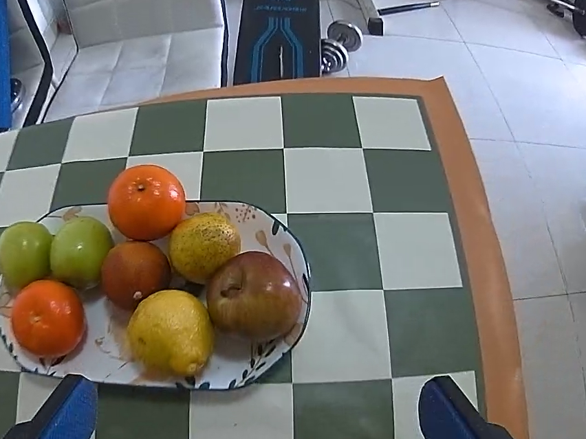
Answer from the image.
1. If I crop a thin strip at a time from the right side, which of the yellow fruit @ <169, 333> or the green apple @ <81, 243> stays in the picture longer?
the green apple
2. If the yellow fruit @ <169, 333> and the green apple swapped places, on which side of the green apple would the yellow fruit @ <169, 333> then be in the image, left or right?
left
